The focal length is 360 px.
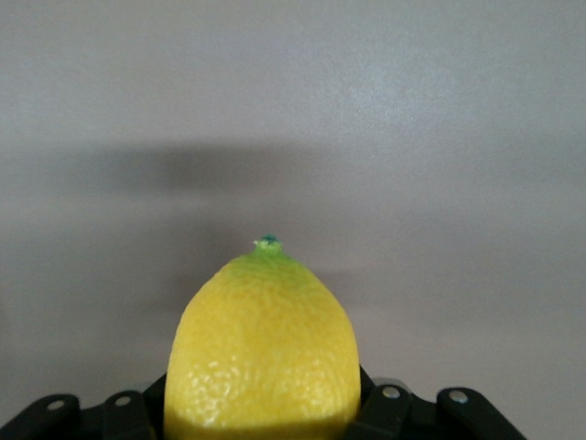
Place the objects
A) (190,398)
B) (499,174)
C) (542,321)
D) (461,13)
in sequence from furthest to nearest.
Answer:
(542,321), (499,174), (461,13), (190,398)

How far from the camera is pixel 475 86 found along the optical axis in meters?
0.218

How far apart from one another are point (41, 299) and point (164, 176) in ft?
0.427

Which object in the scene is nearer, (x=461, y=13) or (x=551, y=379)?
(x=461, y=13)

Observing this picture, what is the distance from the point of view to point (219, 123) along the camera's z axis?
0.739 ft

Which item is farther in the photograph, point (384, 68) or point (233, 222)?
point (233, 222)

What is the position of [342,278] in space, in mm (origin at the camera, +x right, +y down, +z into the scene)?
(34, 41, 249)

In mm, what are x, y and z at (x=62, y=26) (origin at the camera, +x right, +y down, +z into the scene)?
(-137, -115, 213)

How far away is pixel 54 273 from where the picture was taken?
250mm

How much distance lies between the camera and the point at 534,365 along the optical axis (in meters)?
0.263

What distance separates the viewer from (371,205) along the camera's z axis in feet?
0.775

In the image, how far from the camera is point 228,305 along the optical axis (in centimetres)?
10.1

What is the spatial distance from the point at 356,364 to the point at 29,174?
0.241 metres

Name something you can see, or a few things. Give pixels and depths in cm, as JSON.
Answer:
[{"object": "lemon", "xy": [265, 355], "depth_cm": 9.1}]

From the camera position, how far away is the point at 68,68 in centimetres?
21.8

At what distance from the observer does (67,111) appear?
0.224 metres

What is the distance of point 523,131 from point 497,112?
0.021 metres

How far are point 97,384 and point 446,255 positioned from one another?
0.901 ft
